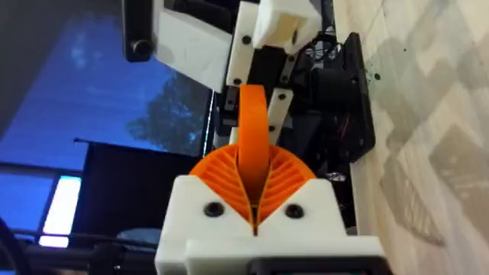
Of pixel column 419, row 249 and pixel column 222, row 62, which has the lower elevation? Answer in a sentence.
It's pixel column 419, row 249.

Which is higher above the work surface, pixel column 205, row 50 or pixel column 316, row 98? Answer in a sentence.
It's pixel column 205, row 50.

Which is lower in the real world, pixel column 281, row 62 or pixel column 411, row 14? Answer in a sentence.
Pixel column 411, row 14 is lower.

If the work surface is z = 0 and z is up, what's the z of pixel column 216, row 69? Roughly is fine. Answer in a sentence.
Its height is 207 mm.

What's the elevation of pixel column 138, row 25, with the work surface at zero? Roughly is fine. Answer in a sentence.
Its height is 292 mm.

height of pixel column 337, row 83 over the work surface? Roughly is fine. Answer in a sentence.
It's 43 mm up.

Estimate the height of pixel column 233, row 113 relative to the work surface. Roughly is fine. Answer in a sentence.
Its height is 184 mm.

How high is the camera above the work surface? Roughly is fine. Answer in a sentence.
It's 197 mm up.

